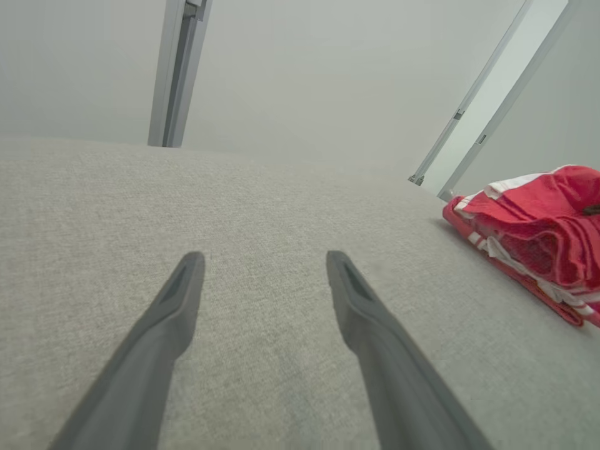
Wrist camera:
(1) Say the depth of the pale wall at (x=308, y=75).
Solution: Approx. 27.0 inches.
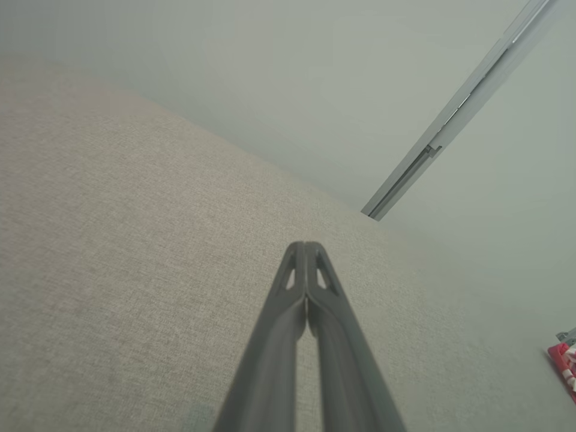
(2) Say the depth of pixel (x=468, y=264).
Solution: Approx. 34.4 inches.
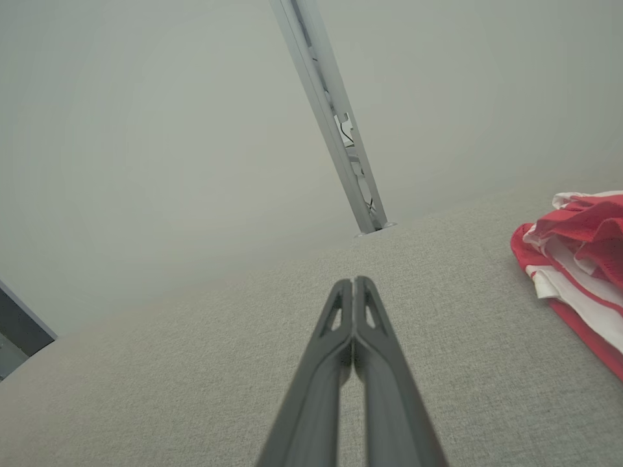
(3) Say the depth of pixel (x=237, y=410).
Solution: Approx. 9.8 inches.
